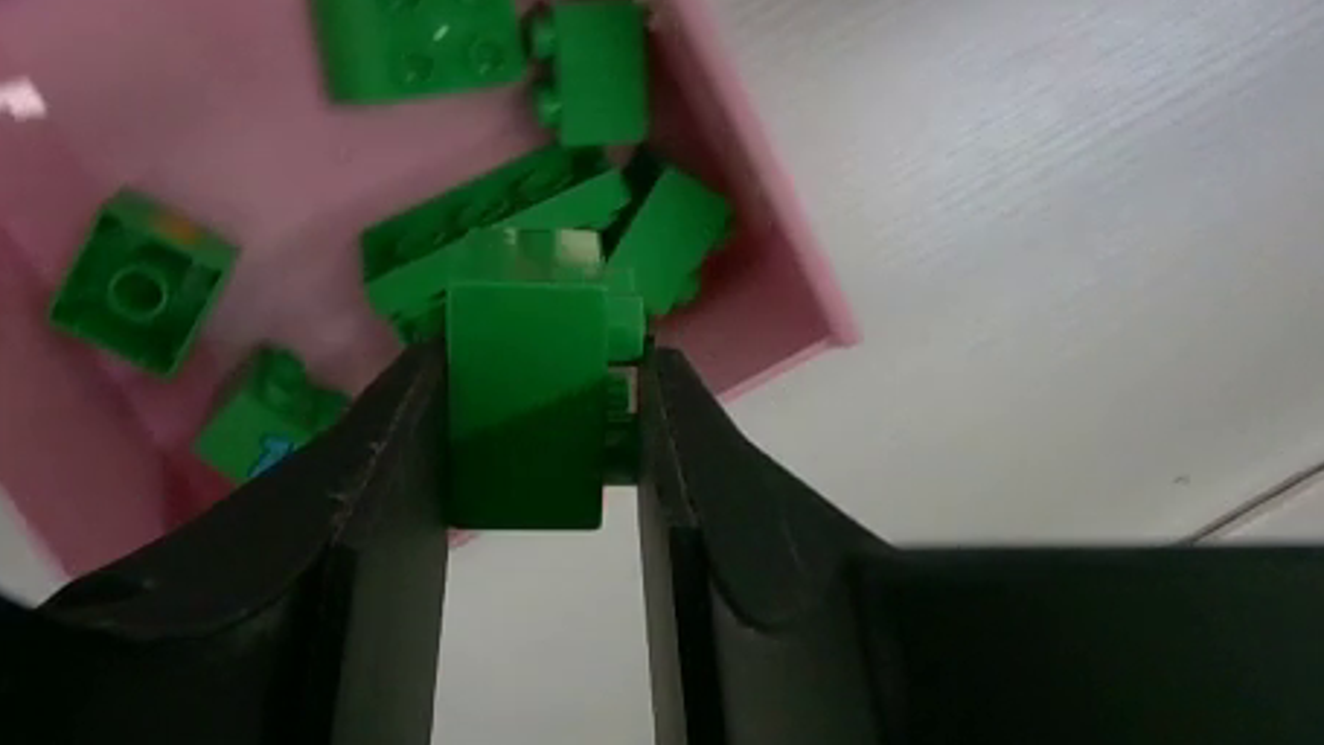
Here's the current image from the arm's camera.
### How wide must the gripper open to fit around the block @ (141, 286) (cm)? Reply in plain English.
Just about 3.1 cm.

